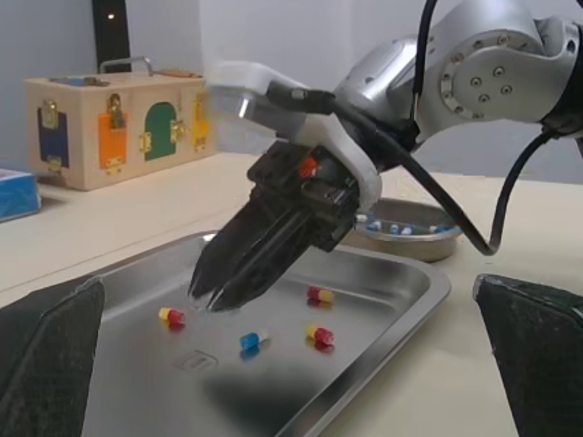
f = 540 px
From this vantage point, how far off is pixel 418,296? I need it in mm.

343 mm.

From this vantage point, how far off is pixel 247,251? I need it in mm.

275 mm.

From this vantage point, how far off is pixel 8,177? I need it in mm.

548 mm.

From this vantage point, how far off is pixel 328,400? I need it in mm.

226 mm.

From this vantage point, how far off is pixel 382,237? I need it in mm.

422 mm.

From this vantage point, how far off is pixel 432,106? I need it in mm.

303 mm.

